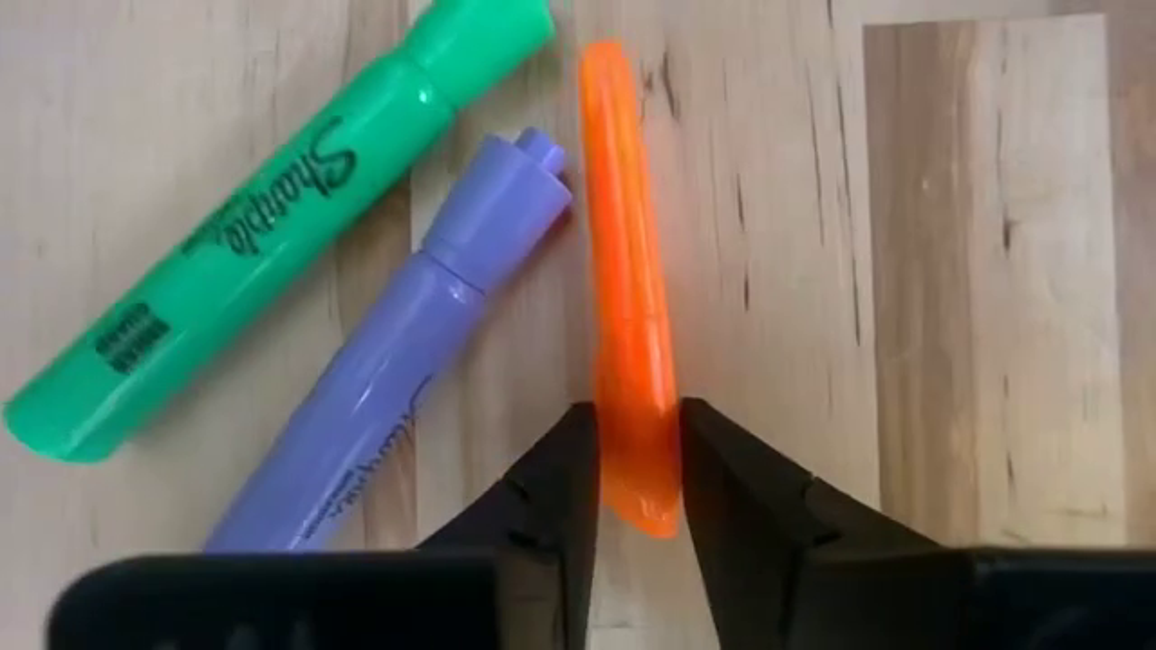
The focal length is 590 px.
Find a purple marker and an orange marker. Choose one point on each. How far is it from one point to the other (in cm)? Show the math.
Purple marker: at (508, 199), depth ≈ 10.2 cm
Orange marker: at (636, 396), depth ≈ 10.4 cm
Gap in the image plane ≈ 4.1 cm
Depth gap = 10.4 - 10.2 = 0.2 cm
Total distance = √(gap in the image plane² + depth gap²) = √(4.1² + 0.2²) = 4.1 cm
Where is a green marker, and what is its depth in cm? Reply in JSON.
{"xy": [74, 414], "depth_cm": 9.9}
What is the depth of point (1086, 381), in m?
0.101
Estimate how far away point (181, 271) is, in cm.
10.0
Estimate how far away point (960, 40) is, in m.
0.102
